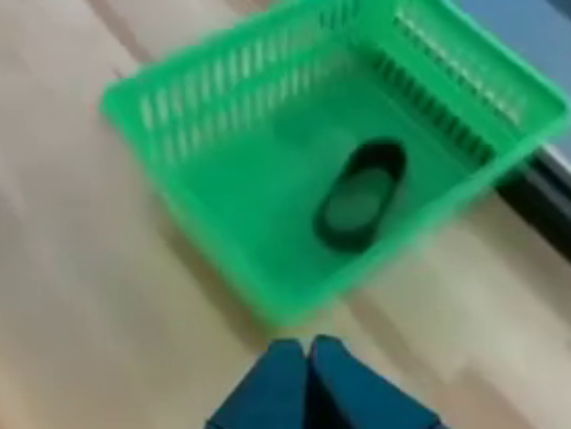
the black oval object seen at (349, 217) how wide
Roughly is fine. Close to 1 inch.
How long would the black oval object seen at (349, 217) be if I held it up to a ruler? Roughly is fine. around 2 inches
